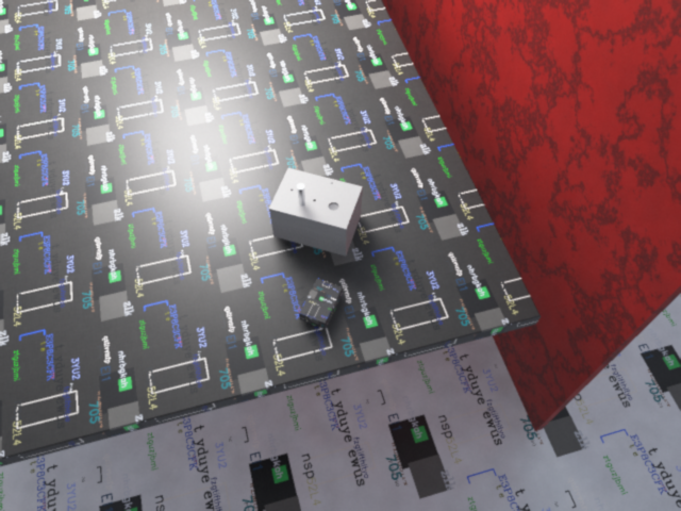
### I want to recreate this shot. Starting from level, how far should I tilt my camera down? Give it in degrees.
~58°

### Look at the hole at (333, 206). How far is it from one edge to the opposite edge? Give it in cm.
~1.6 centimetres

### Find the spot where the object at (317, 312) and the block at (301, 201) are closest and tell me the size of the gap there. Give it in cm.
~6.2 centimetres

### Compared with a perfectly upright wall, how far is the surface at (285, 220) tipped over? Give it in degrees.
~0°

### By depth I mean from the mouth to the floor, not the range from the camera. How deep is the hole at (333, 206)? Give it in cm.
~0.5 centimetres

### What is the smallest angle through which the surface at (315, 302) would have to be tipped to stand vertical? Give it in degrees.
~90°

